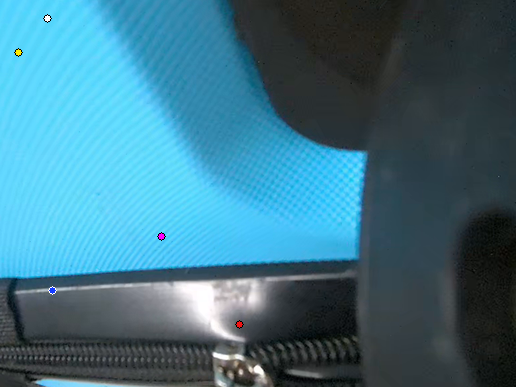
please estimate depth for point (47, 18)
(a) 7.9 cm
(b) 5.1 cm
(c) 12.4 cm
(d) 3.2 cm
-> b
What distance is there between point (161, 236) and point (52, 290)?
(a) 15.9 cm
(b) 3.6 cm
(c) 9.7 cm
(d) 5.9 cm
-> b
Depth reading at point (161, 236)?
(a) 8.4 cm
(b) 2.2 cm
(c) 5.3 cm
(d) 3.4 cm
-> a
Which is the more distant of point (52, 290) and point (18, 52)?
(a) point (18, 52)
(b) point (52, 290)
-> b
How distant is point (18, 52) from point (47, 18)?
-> 0.8 cm
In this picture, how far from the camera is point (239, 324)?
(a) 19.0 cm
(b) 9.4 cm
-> b
